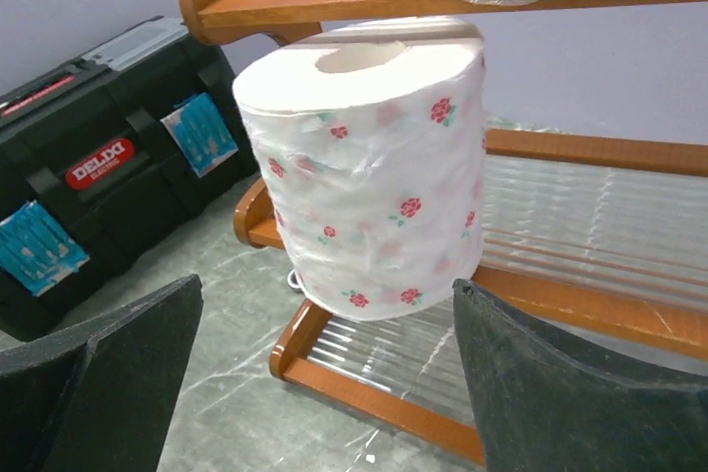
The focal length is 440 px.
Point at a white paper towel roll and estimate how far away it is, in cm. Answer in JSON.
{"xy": [363, 115], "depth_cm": 15.4}
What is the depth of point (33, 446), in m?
0.070
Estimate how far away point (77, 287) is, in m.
0.514
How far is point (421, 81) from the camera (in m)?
0.157
